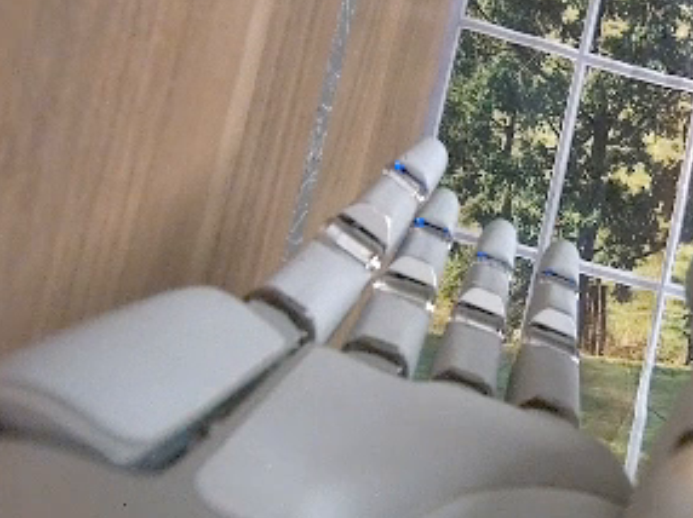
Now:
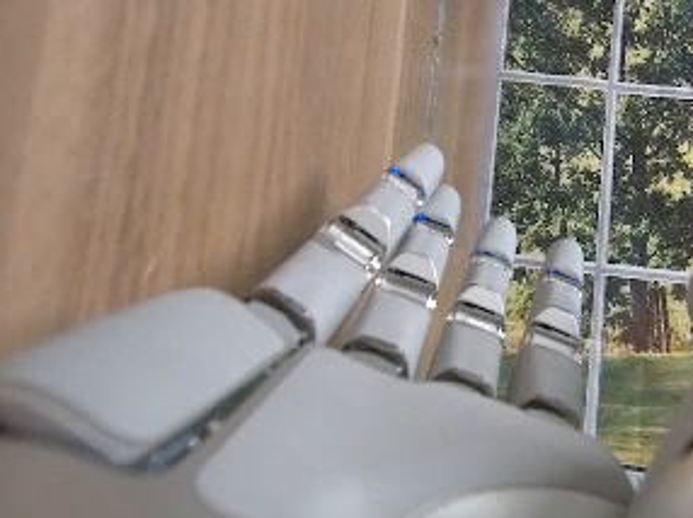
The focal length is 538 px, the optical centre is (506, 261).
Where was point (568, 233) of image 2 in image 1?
[511, 212]
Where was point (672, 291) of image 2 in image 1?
[614, 291]
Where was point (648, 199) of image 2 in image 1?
[603, 188]
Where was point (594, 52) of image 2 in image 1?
[568, 14]
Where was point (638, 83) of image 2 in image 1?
[611, 58]
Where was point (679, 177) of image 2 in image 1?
[640, 170]
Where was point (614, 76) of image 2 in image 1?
[586, 45]
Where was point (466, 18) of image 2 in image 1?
out of view
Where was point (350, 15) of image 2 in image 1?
out of view
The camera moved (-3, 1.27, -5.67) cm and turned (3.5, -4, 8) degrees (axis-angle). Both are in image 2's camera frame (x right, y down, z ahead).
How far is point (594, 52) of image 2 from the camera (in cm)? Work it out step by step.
Match in image 1: (568, 14)
Lens distortion: small, but non-square pixels can throw off triangulation
Estimated depth ~ 62.2 cm
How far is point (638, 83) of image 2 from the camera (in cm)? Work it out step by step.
Match in image 1: (611, 58)
Lens distortion: small, but non-square pixels can throw off triangulation
Estimated depth ~ 61.8 cm
